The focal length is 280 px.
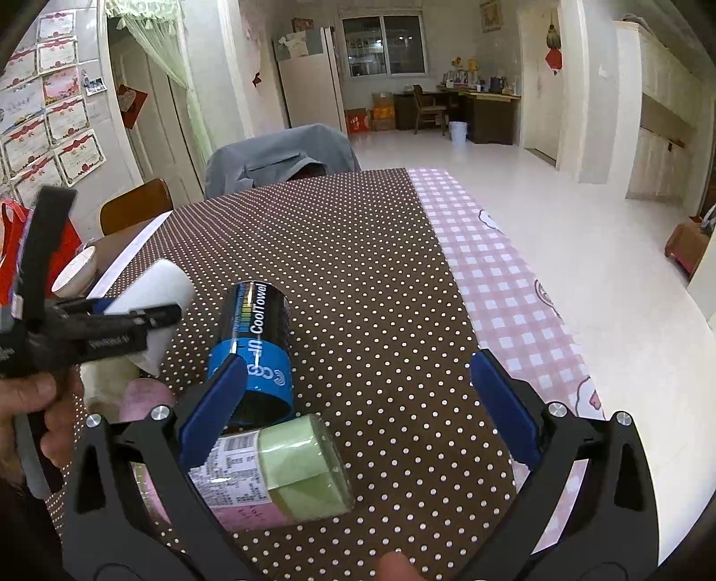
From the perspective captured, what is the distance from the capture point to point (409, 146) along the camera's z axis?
3199 mm

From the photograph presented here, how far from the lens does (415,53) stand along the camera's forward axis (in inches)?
134.92

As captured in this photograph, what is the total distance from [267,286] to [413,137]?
395.4cm

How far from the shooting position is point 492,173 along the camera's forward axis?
2315mm

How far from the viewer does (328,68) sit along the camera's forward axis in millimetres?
2740

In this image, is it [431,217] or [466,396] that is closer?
[466,396]

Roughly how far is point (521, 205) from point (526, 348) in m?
2.040

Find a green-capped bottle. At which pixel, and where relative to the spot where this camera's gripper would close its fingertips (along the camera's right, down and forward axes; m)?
(277,473), offset (-0.042, 0.062, -0.022)

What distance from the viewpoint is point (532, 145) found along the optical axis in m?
2.934

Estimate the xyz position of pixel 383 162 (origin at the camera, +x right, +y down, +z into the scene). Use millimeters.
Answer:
(255, -1230, 2788)

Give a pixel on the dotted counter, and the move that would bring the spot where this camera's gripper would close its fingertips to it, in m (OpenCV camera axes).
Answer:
(367, 250), offset (0.009, -0.069, 0.219)

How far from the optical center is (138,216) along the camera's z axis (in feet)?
2.410

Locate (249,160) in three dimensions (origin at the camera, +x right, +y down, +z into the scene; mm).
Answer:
(-350, -370, 776)

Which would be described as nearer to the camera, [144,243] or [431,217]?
[431,217]

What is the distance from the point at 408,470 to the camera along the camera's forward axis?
0.504 ft

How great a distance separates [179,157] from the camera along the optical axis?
179.4 cm

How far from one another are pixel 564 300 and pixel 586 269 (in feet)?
1.228

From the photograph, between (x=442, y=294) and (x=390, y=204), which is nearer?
(x=442, y=294)

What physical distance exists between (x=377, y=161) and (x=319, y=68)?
1543mm
